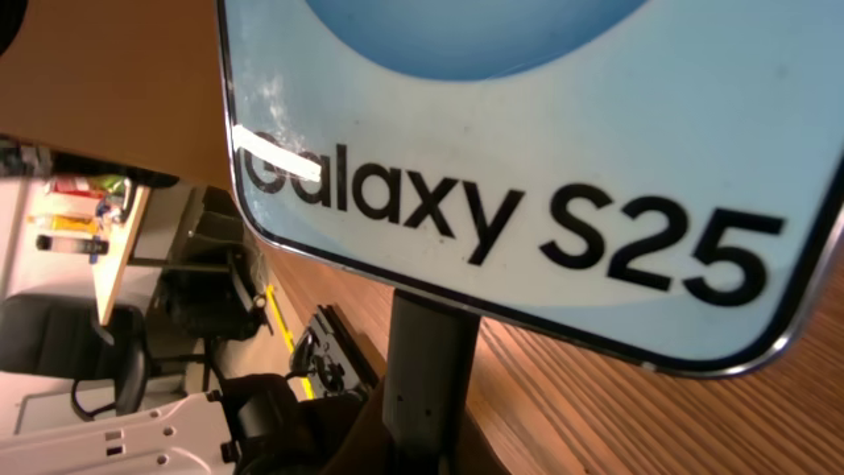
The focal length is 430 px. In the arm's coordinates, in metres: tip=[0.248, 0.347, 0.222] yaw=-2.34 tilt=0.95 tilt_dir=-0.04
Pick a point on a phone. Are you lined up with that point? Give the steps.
Phone: at (555, 160)
Spot straight below the gripper: (676, 355)
Error right in the image ≈ 0.051 m, after correcting for the viewing angle (in raw pixels, the point is left of the landing spot)
Error up in the image ≈ 0.030 m
Image right, in the arm's axes = (cos(yaw), sin(yaw)) = (cos(-2.34), sin(-2.34)) = (-0.696, -0.718)
Image up, in the arm's axes = (-sin(yaw), cos(yaw)) = (0.718, -0.696)
Move = error right × image right + error up × image up = 0.051 × (-0.696, -0.718) + 0.030 × (0.718, -0.696) = (-0.014, -0.057) m
Goal = tip + move = (0.248, 0.347) + (-0.014, -0.057) = (0.234, 0.290) m
Length of the move = √((-0.014)² + (-0.057)²) = 0.059 m
Lined up (within 0.02 m)? 0.059 ≥ 0.02, so no
